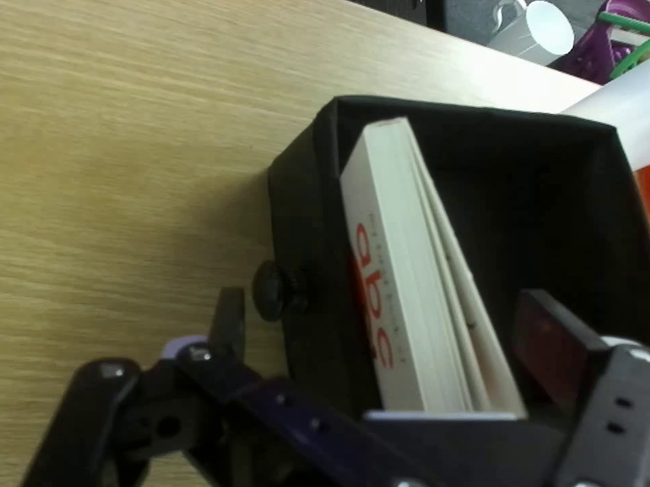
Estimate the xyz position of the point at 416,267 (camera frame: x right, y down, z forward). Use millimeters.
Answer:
(24, 6, 134)

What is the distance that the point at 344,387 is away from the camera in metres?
0.16

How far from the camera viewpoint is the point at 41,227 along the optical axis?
187 millimetres

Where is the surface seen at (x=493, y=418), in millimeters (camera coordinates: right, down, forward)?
(33, 34, 99)

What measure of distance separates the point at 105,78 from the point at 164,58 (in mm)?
30

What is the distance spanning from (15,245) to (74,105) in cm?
6.4

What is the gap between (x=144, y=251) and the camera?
202mm

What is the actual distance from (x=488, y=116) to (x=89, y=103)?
0.17 m

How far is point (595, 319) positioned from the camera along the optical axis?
0.861 feet

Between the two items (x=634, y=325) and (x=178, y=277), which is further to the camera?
(x=634, y=325)

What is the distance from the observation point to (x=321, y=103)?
0.26 meters

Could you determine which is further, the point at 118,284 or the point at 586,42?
the point at 586,42

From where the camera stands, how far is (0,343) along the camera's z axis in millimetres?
171

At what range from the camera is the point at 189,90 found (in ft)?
0.76

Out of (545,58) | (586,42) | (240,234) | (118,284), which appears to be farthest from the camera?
(586,42)

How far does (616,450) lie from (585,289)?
0.21m

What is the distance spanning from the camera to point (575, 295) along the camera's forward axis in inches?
10.68

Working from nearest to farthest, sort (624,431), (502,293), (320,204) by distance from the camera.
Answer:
1. (624,431)
2. (320,204)
3. (502,293)

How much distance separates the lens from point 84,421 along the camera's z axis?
0.09 meters

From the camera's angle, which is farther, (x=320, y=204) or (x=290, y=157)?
(x=290, y=157)

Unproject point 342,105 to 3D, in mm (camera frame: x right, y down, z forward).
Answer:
(6, -51, 185)

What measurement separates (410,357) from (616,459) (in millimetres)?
57

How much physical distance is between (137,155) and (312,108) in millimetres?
94
